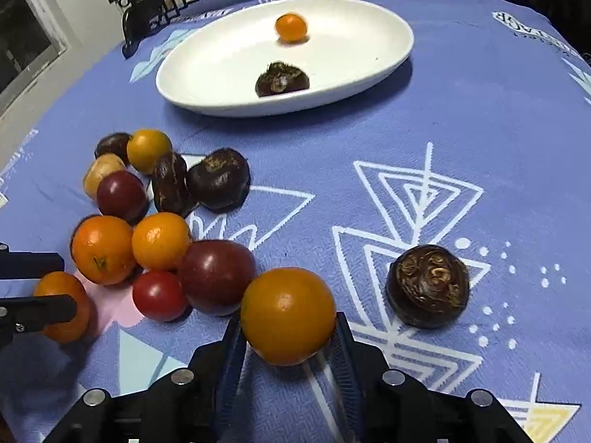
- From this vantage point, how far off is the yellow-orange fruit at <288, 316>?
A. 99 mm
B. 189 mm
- A
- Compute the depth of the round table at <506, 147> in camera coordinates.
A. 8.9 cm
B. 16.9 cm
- B
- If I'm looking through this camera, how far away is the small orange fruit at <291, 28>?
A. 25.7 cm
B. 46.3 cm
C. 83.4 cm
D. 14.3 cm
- A
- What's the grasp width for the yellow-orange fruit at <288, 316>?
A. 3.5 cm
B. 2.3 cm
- A
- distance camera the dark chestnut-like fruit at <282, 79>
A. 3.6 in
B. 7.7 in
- B
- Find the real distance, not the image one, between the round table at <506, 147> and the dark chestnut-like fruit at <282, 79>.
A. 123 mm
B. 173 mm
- B
